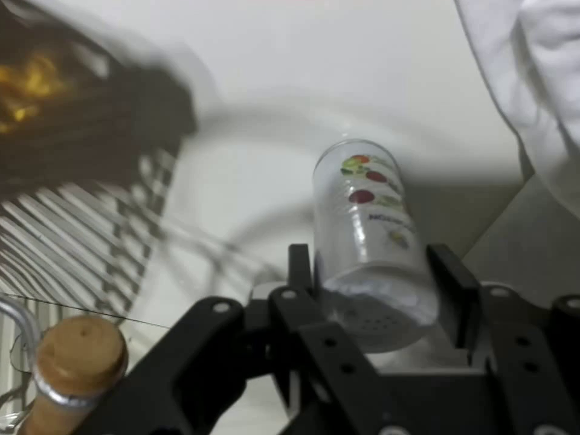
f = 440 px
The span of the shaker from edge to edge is 1.4 inches.
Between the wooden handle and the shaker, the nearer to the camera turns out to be the wooden handle.
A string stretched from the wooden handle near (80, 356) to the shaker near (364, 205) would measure 4.1 inches.
